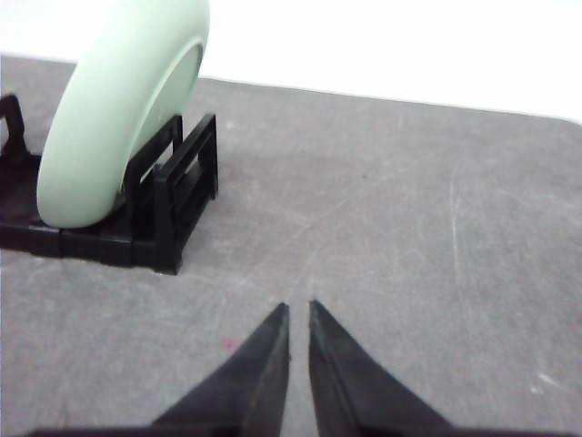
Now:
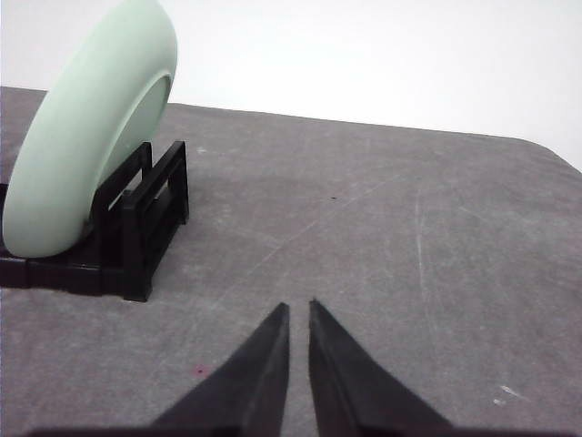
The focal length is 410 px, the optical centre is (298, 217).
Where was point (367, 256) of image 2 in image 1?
[399, 236]
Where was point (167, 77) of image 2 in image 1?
[200, 46]
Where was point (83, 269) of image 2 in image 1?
[115, 241]
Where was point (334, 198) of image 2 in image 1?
[364, 177]
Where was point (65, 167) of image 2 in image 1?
[98, 136]
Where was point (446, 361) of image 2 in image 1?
[481, 347]
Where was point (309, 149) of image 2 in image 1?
[340, 126]
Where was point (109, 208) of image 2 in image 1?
[141, 181]
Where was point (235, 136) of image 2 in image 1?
[265, 111]
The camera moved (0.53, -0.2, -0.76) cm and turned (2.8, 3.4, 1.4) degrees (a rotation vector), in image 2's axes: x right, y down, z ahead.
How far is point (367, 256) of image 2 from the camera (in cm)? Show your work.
In image 1: (399, 236)
Lens distortion: small
Corrected for the turn = (399, 236) rotated by (-2.8, -3.4, -1.4) degrees = (374, 254)
Disparity in x = 374 - 367 = 7 px, too small to triangulate
Depth by eye ~ 37.0 cm
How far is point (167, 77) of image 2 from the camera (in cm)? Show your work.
In image 1: (200, 46)
Lens distortion: small
Corrected for the turn = (200, 46) rotated by (-2.8, -3.4, -1.4) degrees = (172, 69)
Disparity in y = 69 - 77 = -8 px, too small to triangulate
Depth by eye ~ 30.3 cm
